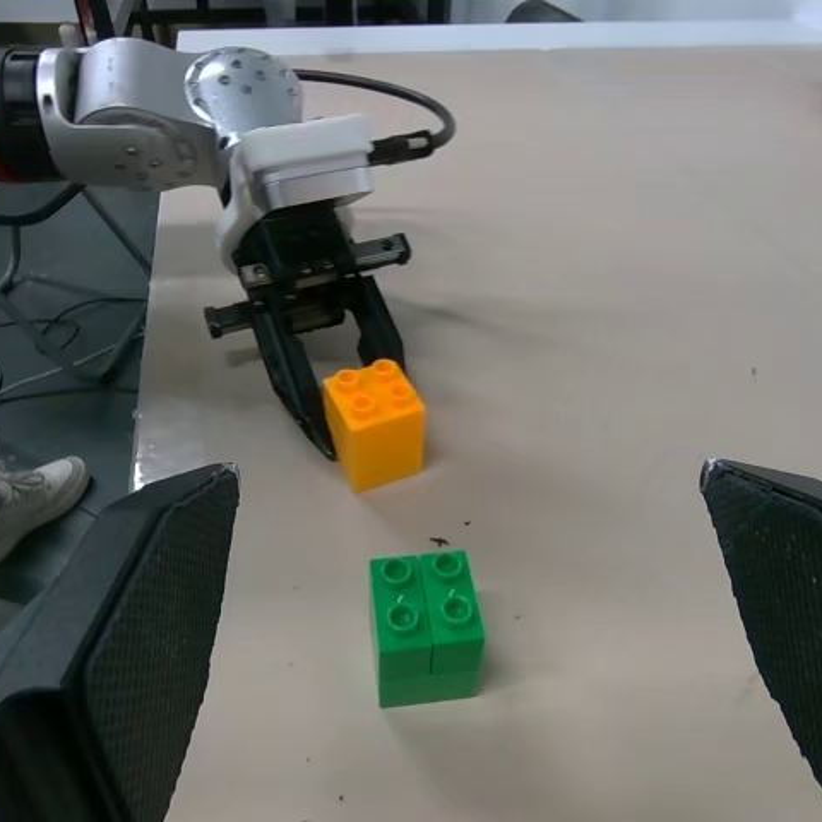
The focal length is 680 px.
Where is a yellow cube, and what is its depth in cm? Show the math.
Position in the image: (375, 411)
Opposite edges: (362, 368), (395, 479)
Apparent span = sqrt((395 - 362)^2 + (479 - 368)^2) = 116 px
Real span ≈ 4.4 cm
Depth = focal length * real span / apparent span = 680 * 4.4 / 116 = 25.8 cm
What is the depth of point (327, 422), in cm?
26.5
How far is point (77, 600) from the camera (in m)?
0.063
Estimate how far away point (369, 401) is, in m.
0.243
